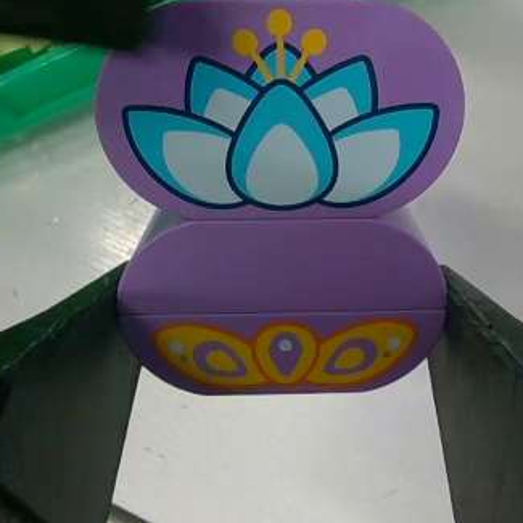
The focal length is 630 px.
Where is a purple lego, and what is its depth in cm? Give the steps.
Pixel: (280, 123)
Edges: (128, 183), (434, 178)
Size in the image = sqrt((434 - 128)**2 + (183 - 178)**2) = 306 px
Physical size ~ 5.5 cm
Distance from the camera = focal length * physical size / size in the image = 630 * 5.5 / 306 = 11.3 cm
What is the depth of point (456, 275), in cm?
13.3
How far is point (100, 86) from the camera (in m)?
0.10
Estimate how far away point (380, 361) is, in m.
0.13
